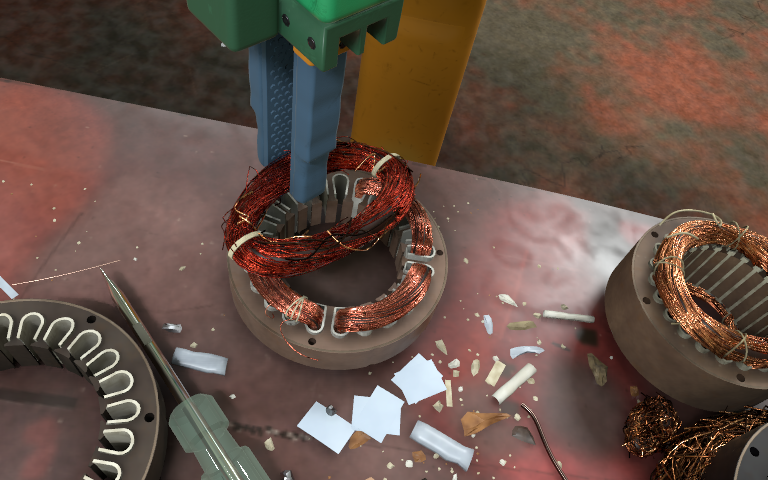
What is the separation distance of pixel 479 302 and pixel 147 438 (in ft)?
0.673

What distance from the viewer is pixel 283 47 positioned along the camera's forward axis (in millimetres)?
273

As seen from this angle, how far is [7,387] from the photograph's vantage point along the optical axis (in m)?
0.313

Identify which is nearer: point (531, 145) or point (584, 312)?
point (584, 312)

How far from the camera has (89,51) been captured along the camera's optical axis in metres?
1.529

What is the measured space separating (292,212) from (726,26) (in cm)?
214.7

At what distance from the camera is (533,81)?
1.707m

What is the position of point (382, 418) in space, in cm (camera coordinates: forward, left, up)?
(33.0, 0.1, -9.8)

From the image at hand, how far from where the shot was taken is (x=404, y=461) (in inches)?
12.59

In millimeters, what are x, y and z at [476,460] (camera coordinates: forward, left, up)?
(325, -50, -119)

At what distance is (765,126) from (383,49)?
4.784 ft

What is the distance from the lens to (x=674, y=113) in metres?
1.713

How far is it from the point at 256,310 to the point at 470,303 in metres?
0.137

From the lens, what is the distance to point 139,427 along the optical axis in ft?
0.932

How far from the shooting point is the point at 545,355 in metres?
0.367

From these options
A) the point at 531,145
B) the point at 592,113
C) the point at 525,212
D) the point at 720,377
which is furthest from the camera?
the point at 592,113

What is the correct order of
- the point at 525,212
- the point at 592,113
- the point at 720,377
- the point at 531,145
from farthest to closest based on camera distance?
1. the point at 592,113
2. the point at 531,145
3. the point at 525,212
4. the point at 720,377

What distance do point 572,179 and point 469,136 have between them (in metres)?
0.279

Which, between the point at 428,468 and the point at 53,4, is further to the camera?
the point at 53,4

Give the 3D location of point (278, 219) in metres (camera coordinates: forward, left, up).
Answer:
(0.351, 0.061, 0.012)

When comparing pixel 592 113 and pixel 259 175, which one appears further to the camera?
pixel 592 113

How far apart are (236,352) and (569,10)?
1.910 meters

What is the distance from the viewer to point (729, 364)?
0.321 metres
